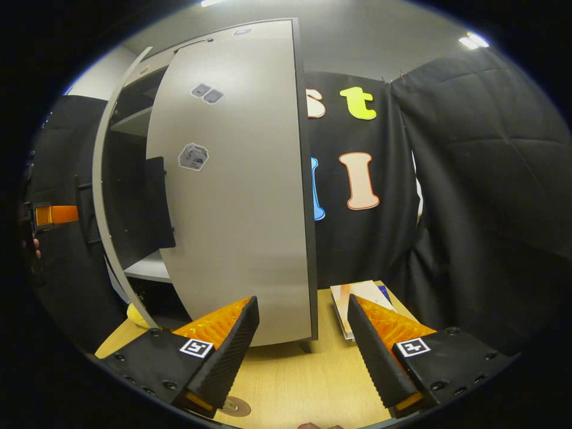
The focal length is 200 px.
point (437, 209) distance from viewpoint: 25.6 inches
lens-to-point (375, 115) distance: 31.9 inches
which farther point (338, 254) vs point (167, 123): point (338, 254)
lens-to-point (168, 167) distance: 9.4 inches
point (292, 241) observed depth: 11.8 inches
